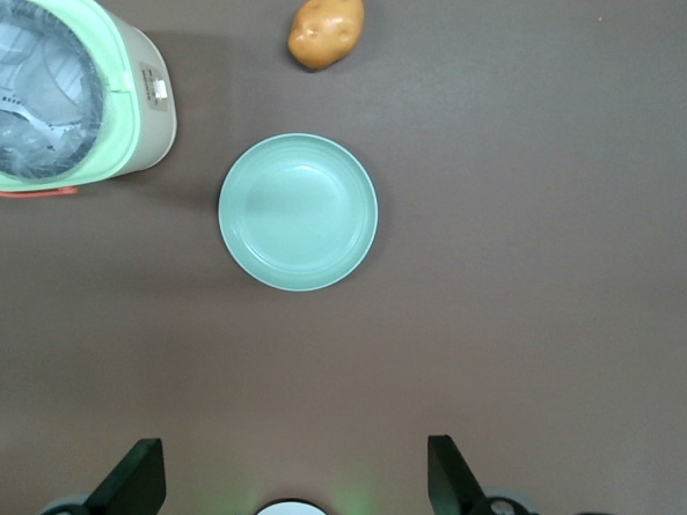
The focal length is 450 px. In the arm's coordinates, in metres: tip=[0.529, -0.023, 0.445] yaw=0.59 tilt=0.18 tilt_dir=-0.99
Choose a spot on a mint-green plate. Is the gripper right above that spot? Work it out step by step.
Mint-green plate: at (298, 201)
Where the gripper would land: (321, 216)
Gap right in the image ≈ -0.029 m
Gap up in the image ≈ 0.019 m
Image right, in the arm's axes = (cos(yaw), sin(yaw)) = (cos(0.59), sin(0.59)) = (0.831, 0.556)
Image up, in the arm's axes = (-sin(yaw), cos(yaw)) = (-0.556, 0.831)
Move = gap right × image right + gap up × image up = -0.029 × (0.831, 0.556) + 0.019 × (-0.556, 0.831) = (-0.035, 0.000) m
New position = tip + move = (0.529, -0.023) + (-0.035, 0.000) = (0.494, -0.023) m
Length of the move = √((-0.035)² + 0.000²) = 0.035 m
Lined up (within 0.02 m)? 0.035 ≥ 0.02, so no
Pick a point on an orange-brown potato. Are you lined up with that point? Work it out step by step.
Orange-brown potato: at (327, 26)
Where the gripper would land: (321, 216)
Gap right in the image ≈ 0.013 m
Gap up in the image ≈ 0.209 m
Image right, in the arm's axes = (cos(yaw), sin(yaw)) = (cos(0.59), sin(0.59)) = (0.831, 0.556)
Image up, in the arm's axes = (-sin(yaw), cos(yaw)) = (-0.556, 0.831)
Move = gap right × image right + gap up × image up = 0.013 × (0.831, 0.556) + 0.209 × (-0.556, 0.831) = (-0.105, 0.181) m
New position = tip + move = (0.529, -0.023) + (-0.105, 0.181) = (0.424, 0.158) m
Length of the move = √((-0.105)² + 0.181²) = 0.209 m
Lined up (within 0.02 m)? 0.209 ≥ 0.02, so no
